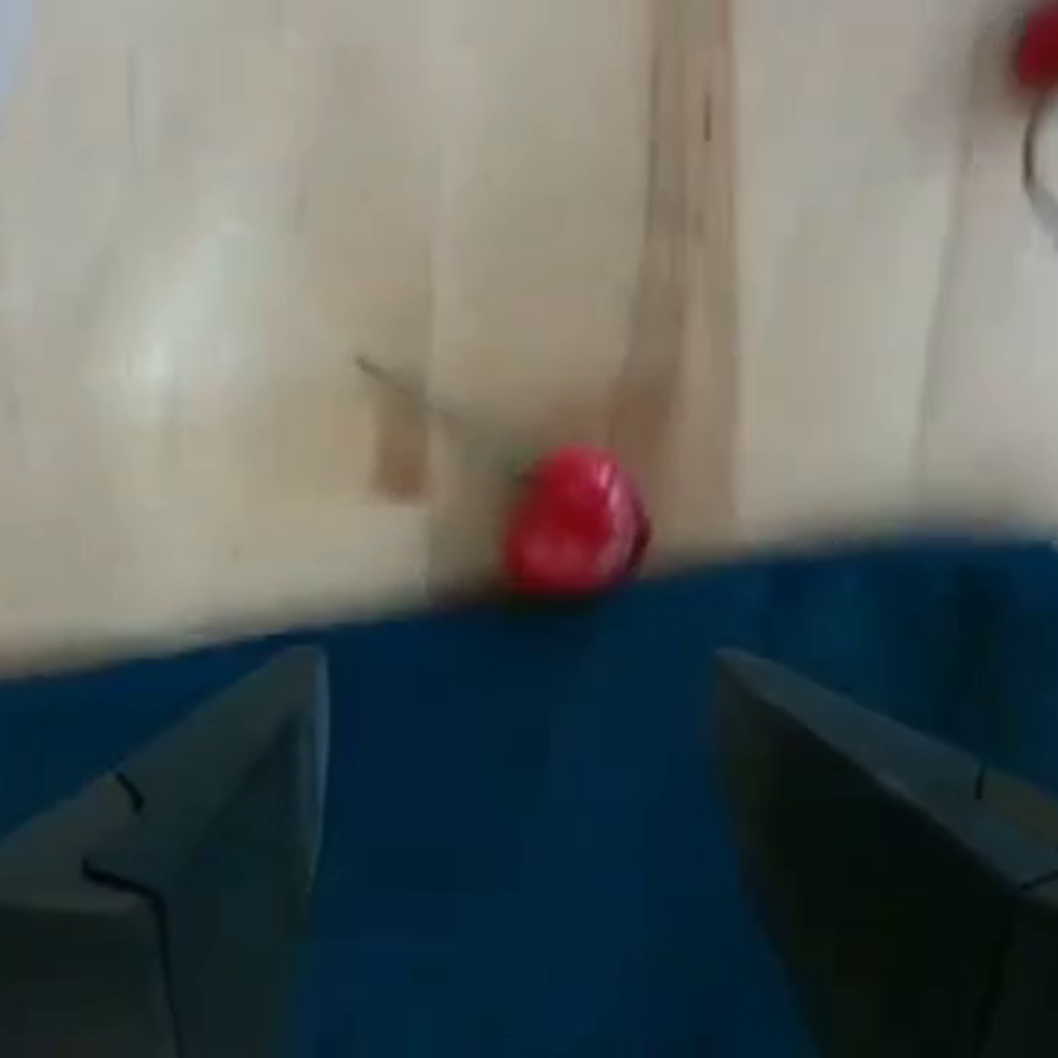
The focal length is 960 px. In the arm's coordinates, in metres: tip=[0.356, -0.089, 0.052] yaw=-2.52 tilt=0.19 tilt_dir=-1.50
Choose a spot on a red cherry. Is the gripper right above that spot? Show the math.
Red cherry: pixel (577, 545)
Where the gripper would land: (477, 562)
Offset right in the picture ≈ 0.016 m
Offset up in the picture ≈ 0.005 m
Picture right, in the arm's axes = (cos(yaw), sin(yaw)) = (cos(-2.52), sin(-2.52)) = (-0.813, -0.582)
Picture up, in the arm's axes = (-sin(yaw), cos(yaw)) = (0.582, -0.813)
Move = offset right * picture right + offset up * picture up = 0.016 * (-0.813, -0.582) + 0.005 * (0.582, -0.813) = (-0.010, -0.013) m
New position = tip + move = (0.356, -0.089) + (-0.010, -0.013) = (0.346, -0.102) m
Length of the move = sqrt((-0.010)^2 + (-0.013)^2) = 0.016 m
Lined up (within 0.02 m)? 0.016 < 0.02, so yes
